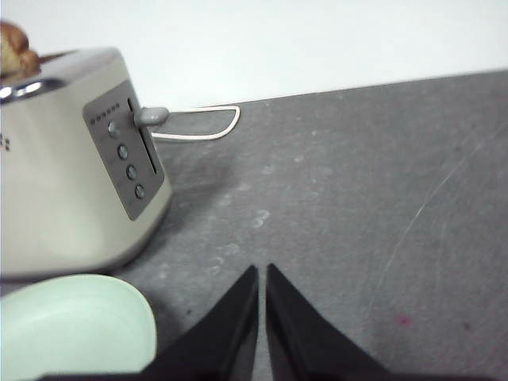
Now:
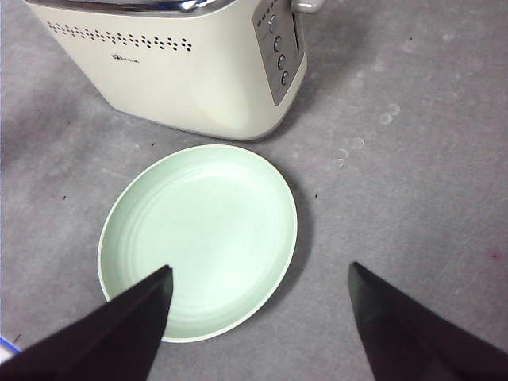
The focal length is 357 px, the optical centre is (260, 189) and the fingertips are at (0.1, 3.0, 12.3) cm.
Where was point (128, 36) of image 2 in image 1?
out of view
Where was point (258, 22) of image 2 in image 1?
[91, 120]
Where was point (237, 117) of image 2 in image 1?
[85, 241]
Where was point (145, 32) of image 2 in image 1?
out of view
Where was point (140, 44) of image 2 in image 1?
out of view
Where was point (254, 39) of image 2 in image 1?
[88, 137]
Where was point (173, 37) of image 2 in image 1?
out of view
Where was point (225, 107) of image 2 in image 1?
[67, 229]
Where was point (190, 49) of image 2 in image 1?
[8, 148]
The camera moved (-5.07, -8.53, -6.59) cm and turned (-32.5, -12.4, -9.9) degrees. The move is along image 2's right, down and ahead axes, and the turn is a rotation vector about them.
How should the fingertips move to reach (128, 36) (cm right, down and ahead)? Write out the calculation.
Same point in image 1: out of view, so can't triangulate
Estimated depth: about 30.6 cm
Right of the camera = (x - centre x) * depth / focal length = (128 - 260) * 30.6 / 357 = -11.3 cm
Down from the camera = (y - centre y) * depth / focal length = (36 - 189) * 30.6 / 357 = -13.1 cm
From the fingertips = (right, down, depth) - fingertips = (-11.3, -13.1, 30.6) - (0.1, 3.0, 12.3) = (-11.4, -16.1, 18.3) cm
Would the fingertips close on that exact spot? no
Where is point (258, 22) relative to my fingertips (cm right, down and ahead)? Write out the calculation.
Same point in image 1: (91, 120)
Lens distortion: small
Without the rotation = (91, 120) rotated by (32.5, 12.4, 9.9) degrees = (176, -163)
Parallax in y = -163 - 22 = -185 px
Pixels from centre = -163 - 189 = -352 px
Depth = (focal length * move down - pixels from centre * move ahead) / parallax = (357 * (-8.53) - (-352) * (-6.59)) / (-185) = (-3045.21 - 2319.68) / (-185) = -5364.89 / (-185) = 29.0 cm
Right of the camera = (x - centre x) * depth / focal length = (258 - 260) * 29.0 / 357 = -0.2 cm
Down from the camera = (y - centre y) * depth / focal length = (22 - 189) * 29.0 / 357 = -13.6 cm
From the fingertips = (right, down, depth) - fingertips = (-0.2, -13.6, 29.0) - (0.1, 3.0, 12.3) = (-0.3, -16.6, 16.7) cm
Would the fingertips close on that exact spot? no
